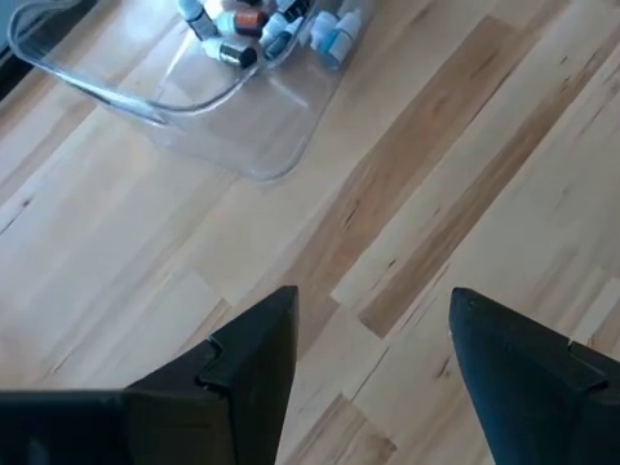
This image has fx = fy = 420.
<question>Please give distance of pixel (102, 320) from the little food coloring bottles near (265, 21). Use cm. Round it.</question>
<answer>Roughly 26 cm in a straight line.</answer>
<question>i need the depth for pixel (571, 265)
Use cm. Round it.</question>
<answer>Close to 23 cm.</answer>
<question>What's the distance between pixel (31, 22) and pixel (357, 200) (cm)? Round it.</question>
<answer>Around 36 cm, point to point.</answer>
